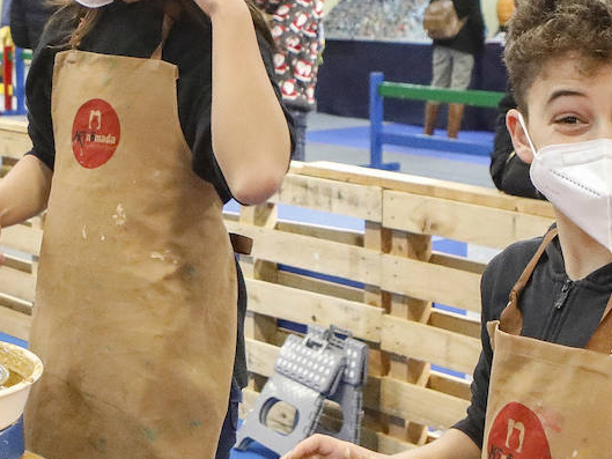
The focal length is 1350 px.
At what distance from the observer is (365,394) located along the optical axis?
4454 millimetres

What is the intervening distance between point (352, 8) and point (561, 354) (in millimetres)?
13531

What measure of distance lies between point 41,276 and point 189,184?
0.35 metres

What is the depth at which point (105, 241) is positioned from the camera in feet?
6.94

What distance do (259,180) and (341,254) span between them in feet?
8.51

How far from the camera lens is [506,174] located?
12.8 ft

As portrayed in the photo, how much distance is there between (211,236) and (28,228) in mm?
3674

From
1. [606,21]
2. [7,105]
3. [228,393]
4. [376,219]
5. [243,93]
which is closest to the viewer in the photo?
[606,21]

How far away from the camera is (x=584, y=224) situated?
144 centimetres

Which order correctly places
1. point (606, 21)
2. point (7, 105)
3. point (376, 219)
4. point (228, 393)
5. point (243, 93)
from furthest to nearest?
point (7, 105), point (376, 219), point (228, 393), point (243, 93), point (606, 21)

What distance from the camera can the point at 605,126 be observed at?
146 centimetres

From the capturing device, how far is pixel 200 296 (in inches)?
84.2

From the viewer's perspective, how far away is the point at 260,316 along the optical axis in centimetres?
487

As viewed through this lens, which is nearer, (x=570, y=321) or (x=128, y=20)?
(x=570, y=321)

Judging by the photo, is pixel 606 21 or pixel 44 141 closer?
pixel 606 21

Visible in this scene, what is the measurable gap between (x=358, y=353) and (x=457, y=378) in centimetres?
64

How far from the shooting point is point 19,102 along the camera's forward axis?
14208 millimetres

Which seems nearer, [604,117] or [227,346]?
[604,117]

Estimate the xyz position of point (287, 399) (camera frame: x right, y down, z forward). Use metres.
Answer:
(-0.06, 0.55, 4.43)

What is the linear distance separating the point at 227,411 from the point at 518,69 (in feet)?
3.04

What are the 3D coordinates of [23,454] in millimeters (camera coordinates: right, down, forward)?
(-407, 327, 1920)

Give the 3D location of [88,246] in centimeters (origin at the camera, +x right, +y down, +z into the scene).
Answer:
(-35, 3, 213)

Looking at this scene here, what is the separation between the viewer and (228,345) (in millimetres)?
2200
